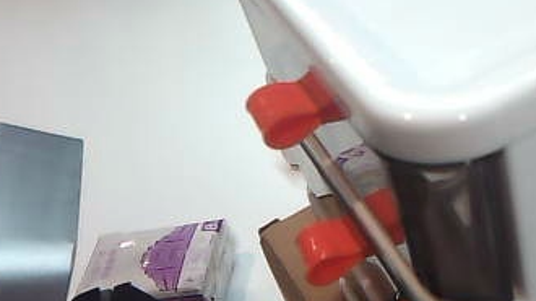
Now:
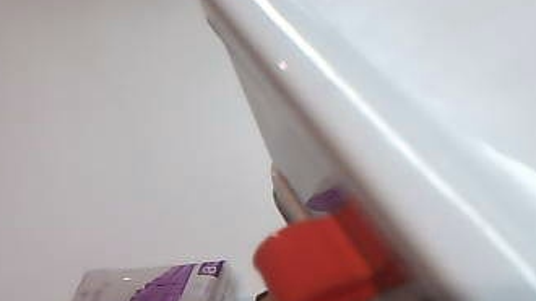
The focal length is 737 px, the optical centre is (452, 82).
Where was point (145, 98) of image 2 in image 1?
[136, 91]
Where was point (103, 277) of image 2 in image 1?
[116, 239]
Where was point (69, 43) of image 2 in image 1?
[58, 46]
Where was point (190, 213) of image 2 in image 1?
[187, 187]
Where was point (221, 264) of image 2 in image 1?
[221, 222]
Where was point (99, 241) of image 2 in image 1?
[106, 215]
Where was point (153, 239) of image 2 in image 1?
[155, 211]
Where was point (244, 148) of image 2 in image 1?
[232, 129]
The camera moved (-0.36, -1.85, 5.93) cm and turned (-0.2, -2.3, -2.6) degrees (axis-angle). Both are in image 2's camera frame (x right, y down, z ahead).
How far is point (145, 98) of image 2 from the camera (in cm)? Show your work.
Match in image 1: (136, 91)
Lens distortion: small
Corrected for the turn = (136, 91) rotated by (0.2, 2.3, 2.6) degrees = (170, 75)
Parallax in x = 170 - 145 = 25 px
Pixels from centre = 170 - 452 = -282 px
Depth = (focal length * move right - pixels from centre * move ahead) / parallax = (737 * (-0.36) - (-282) * 5.93) / 25 = (-265.32 - (-1672.26)) / 25 = 1406.94 / 25 = 56.3 cm
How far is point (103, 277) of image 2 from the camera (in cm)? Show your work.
Match in image 1: (116, 239)
Lens distortion: small
Corrected for the turn = (116, 239) rotated by (0.2, 2.3, 2.6) degrees = (145, 219)
Parallax in y = 219 - 277 = -58 px
Pixels from centre = 219 - 82 = 137 px
Depth = (focal length * move down - pixels from centre * move ahead) / parallax = (737 * (-1.85) - 137 * 5.93) / (-58) = (-1363.45 - 812.41) / (-58) = -2175.86 / (-58) = 37.5 cm
